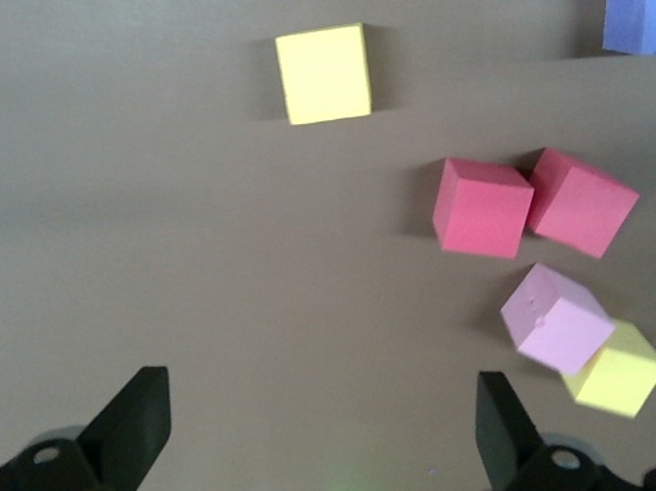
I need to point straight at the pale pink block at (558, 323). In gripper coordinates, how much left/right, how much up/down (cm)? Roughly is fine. 18 cm right, then 6 cm down.
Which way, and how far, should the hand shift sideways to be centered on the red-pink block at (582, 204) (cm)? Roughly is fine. 18 cm right.
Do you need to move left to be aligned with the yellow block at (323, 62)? Yep.
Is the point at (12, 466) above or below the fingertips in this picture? Below.
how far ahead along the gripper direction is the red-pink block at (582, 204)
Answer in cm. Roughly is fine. Approx. 24 cm.
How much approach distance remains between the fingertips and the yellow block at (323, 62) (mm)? Approx. 220 mm.
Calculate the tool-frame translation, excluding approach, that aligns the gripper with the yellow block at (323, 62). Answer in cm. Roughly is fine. 1 cm left, then 14 cm up.
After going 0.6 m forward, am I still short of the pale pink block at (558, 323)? Nope.
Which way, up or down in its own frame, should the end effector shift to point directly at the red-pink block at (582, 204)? Up.
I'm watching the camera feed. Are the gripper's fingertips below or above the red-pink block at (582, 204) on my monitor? Below.
